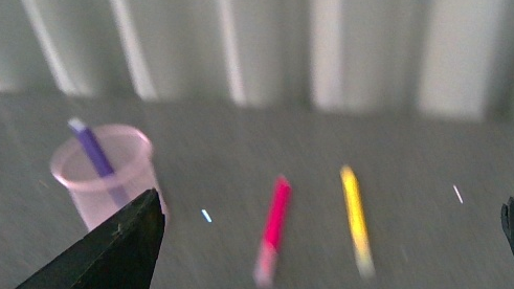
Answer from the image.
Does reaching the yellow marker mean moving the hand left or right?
right

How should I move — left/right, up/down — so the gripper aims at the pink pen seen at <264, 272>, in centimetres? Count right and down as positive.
[-3.6, 26.7]

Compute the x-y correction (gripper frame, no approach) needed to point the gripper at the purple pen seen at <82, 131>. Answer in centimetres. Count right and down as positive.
[-21.3, 14.9]

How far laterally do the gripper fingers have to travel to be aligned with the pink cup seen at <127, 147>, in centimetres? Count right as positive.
-18.2

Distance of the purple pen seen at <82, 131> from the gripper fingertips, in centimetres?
36.8

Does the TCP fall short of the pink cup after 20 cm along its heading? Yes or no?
yes

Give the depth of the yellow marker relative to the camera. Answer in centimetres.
47.4

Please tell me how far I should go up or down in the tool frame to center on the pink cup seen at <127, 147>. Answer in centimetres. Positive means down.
18.2

